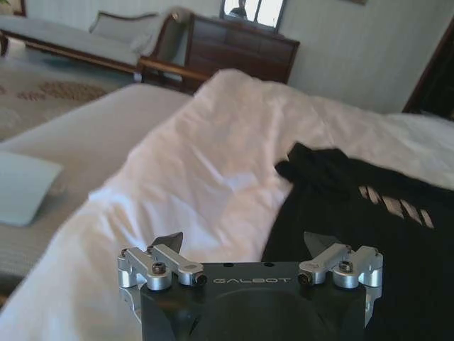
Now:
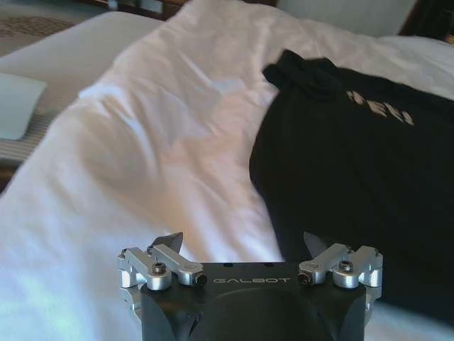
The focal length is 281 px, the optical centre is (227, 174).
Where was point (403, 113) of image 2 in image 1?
[422, 212]
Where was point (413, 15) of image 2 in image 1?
[419, 91]
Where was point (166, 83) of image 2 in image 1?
[176, 188]
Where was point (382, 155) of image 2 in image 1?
[404, 272]
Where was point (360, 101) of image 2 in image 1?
[375, 200]
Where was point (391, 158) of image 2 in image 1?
[414, 274]
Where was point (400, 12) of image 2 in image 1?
[406, 87]
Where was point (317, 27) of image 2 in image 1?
[327, 105]
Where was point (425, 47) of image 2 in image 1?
[434, 128]
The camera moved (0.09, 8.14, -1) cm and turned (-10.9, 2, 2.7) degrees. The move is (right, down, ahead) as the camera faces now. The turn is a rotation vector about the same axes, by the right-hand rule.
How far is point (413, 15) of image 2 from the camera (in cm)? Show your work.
Match in image 1: (419, 91)
Lens distortion: small
Without the rotation = (419, 91) rotated by (10.9, -2, -2.7) degrees = (414, 22)
Disparity in y = 22 - 15 = 7 px, too small to triangulate
Depth by eye ~ 311.2 cm
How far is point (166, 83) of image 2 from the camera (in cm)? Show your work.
Match in image 1: (176, 188)
Lens distortion: small
Without the rotation = (176, 188) rotated by (10.9, -2, -2.7) degrees = (165, 137)
Disparity in y = 137 - 83 = 54 px
Pixels from centre = 137 - 174 = -37 px
Depth = (focal length * move down - pixels from centre * move ahead) / disparity = (281 * 8.14 - (-37) * (-1)) / 54 = (2287.34 - 37) / 54 = 2250.34 / 54 = 41.7 cm
